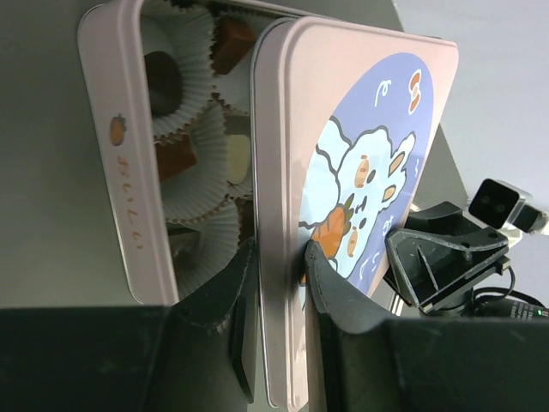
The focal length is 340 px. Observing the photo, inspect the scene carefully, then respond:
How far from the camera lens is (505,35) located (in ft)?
1.300

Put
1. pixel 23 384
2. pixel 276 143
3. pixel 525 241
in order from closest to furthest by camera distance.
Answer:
pixel 23 384, pixel 276 143, pixel 525 241

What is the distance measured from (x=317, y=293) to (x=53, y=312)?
0.220ft

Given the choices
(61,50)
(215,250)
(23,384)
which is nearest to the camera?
(23,384)

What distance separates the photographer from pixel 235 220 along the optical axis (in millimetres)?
232

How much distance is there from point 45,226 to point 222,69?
130mm

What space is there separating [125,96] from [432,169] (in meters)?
0.611

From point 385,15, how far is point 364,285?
0.315m

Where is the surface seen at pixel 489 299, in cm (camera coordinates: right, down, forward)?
(21.2, 9.3, 33.4)

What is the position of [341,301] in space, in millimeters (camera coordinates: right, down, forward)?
(15, 23, 82)

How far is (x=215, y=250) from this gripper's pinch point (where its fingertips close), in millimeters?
94

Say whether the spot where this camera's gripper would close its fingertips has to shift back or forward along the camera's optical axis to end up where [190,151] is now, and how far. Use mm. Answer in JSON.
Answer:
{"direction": "forward", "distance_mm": 48}

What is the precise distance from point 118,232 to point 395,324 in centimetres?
18.6

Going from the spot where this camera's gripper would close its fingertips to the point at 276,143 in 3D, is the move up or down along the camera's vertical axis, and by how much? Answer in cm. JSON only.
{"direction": "up", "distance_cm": 4.0}

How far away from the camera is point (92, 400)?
1.17 inches

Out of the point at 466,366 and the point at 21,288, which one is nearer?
the point at 466,366

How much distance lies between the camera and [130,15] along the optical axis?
0.417ft

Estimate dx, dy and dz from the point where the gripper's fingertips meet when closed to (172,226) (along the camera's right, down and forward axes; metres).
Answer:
(-0.065, -0.007, 0.052)

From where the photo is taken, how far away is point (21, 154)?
155 mm

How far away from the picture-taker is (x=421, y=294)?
28.9 cm

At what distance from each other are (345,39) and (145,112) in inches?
3.33

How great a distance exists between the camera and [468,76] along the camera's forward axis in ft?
1.587

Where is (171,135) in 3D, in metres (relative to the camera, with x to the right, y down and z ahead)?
(-0.060, -0.040, 0.187)

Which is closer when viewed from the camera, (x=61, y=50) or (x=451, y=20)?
(x=61, y=50)

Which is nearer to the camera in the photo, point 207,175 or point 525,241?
point 207,175

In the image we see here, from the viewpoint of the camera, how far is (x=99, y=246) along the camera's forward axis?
0.192 m

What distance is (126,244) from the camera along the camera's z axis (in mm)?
189
